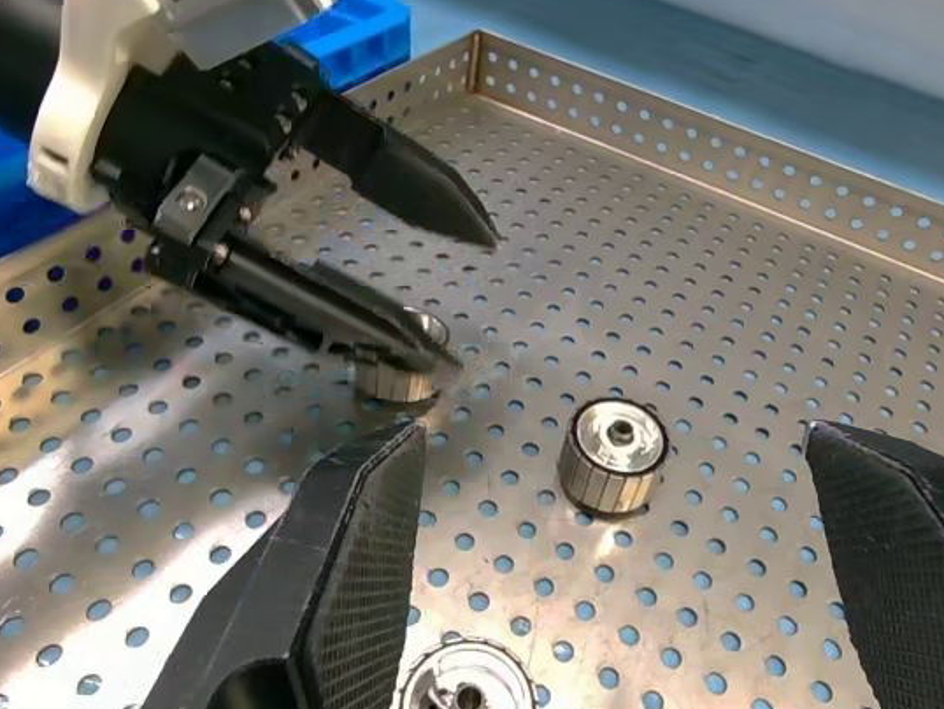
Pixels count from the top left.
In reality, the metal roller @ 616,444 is 3 cm wide.
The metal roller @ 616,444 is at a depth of 23 cm.
